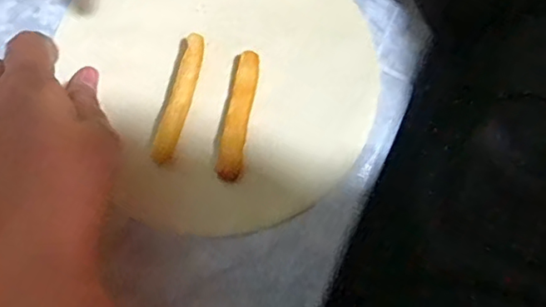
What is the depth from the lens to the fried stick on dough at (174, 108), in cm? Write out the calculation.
Edges: (199, 34), (158, 165)
Physical span across the line of sight ≈ 7.8 cm
Span in the image = √((199 − 158)² + (165 − 34)²) = 137 px
Focal length ≈ 590 px
Distance = focal length × physical span ÷ span in the image = 590 × 7.8 ÷ 137 = 33.6 cm
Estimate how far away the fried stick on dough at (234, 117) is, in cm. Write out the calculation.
Edges: (247, 50), (225, 182)
Physical span across the line of sight ≈ 7.5 cm
Span in the image = √((247 − 225)² + (182 − 50)²) = 134 px
Distance = focal length × physical span ÷ span in the image = 590 × 7.5 ÷ 134 = 33.0 cm
